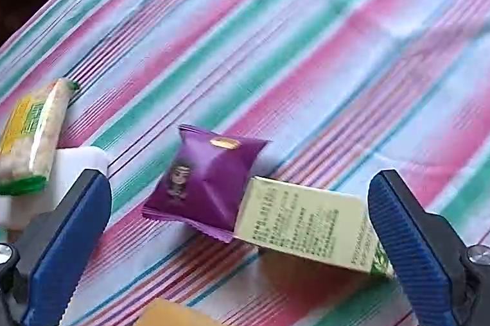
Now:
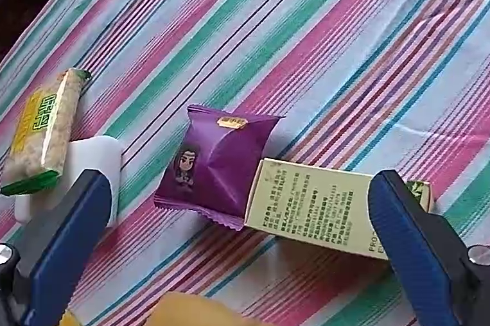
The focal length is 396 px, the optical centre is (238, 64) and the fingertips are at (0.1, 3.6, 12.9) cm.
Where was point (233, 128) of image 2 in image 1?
[225, 148]
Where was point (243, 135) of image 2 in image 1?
[234, 155]
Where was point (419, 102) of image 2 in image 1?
[398, 136]
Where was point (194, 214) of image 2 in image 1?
[182, 226]
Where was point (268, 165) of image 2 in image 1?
[259, 183]
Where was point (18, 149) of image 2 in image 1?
[5, 151]
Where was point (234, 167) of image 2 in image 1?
[225, 183]
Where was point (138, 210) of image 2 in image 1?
[123, 220]
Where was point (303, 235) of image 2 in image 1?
[290, 248]
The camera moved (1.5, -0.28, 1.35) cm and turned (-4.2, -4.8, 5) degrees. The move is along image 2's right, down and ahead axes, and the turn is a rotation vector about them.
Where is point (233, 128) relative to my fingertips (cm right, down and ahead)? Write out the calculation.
In image 1: (225, 148)
Lens distortion: small
Without the rotation = (225, 148) rotated by (4.2, 4.8, -5) degrees = (264, 118)
Shift in x = 264 - 233 = 31 px
Pixels from centre = 264 - 238 = 26 px
Depth = (focal length · move right - pixels from centre · move ahead) / shift = (396 · 1.5 - 26 · 1.35) / 31 = (594 - 35.1) / 31 = 558.9 / 31 = 18.0 cm
Right of the camera = (x - centre x) · depth / focal length = (233 - 238) · 18.0 / 396 = -0.2 cm
Down from the camera = (y - centre y) · depth / focal length = (128 - 64) · 18.0 / 396 = 2.9 cm
From the fingertips = (right, down, depth) - fingertips = (-0.2, 2.9, 18.0) - (0.1, 3.6, 12.9) = (-0.3, -0.7, 5.1) cm
Would the fingertips close on that exact spot? no
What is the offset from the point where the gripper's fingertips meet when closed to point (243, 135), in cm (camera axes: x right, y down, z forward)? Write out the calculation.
In image 1: (234, 155)
Lens distortion: small
Without the rotation = (234, 155) rotated by (4.2, 4.8, -5) degrees = (274, 124)
Shift in x = 274 - 243 = 31 px
Pixels from centre = 274 - 238 = 36 px
Depth = (focal length · move right - pixels from centre · move ahead) / shift = (396 · 1.5 - 36 · 1.35) / 31 = (594 - 48.6) / 31 = 545.4 / 31 = 17.6 cm
Right of the camera = (x - centre x) · depth / focal length = (243 - 238) · 17.6 / 396 = 0.2 cm
Down from the camera = (y - centre y) · depth / focal length = (135 - 64) · 17.6 / 396 = 3.2 cm
From the fingertips = (right, down, depth) - fingertips = (0.2, 3.2, 17.6) - (0.1, 3.6, 12.9) = (0.1, -0.4, 4.7) cm
Would the fingertips close on that exact spot? no
